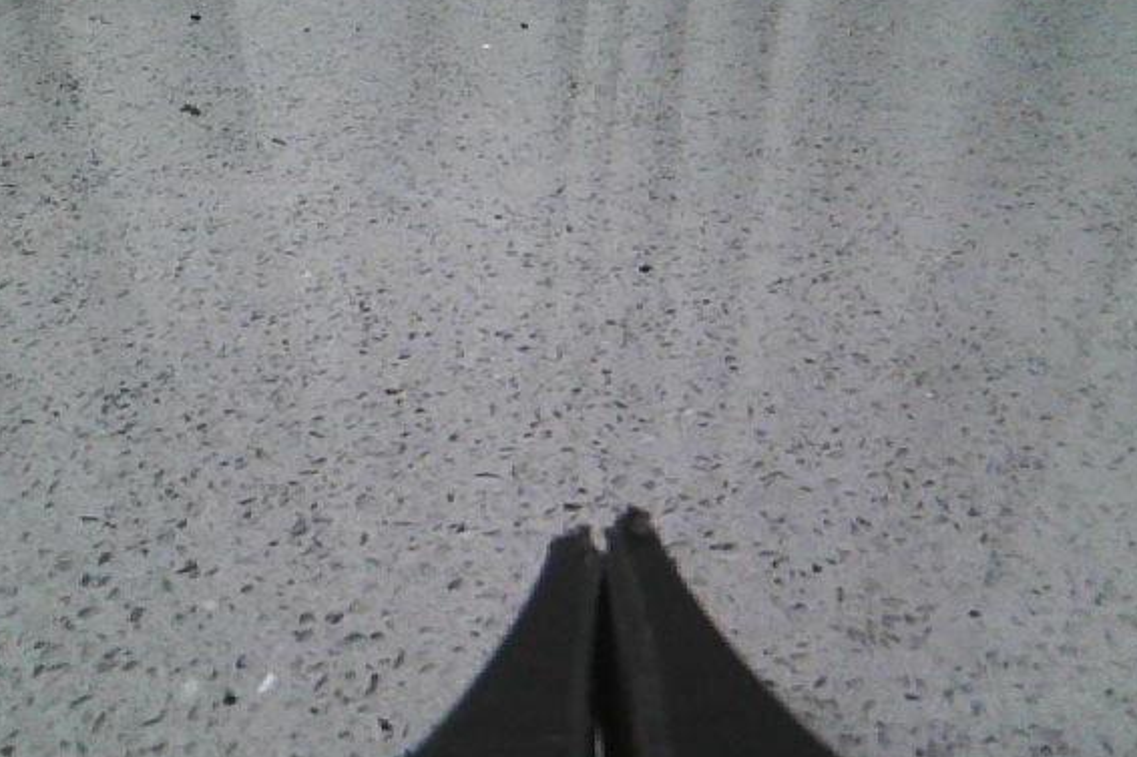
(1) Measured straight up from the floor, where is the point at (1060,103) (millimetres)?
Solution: 0
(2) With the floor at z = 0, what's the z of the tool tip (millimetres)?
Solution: 39
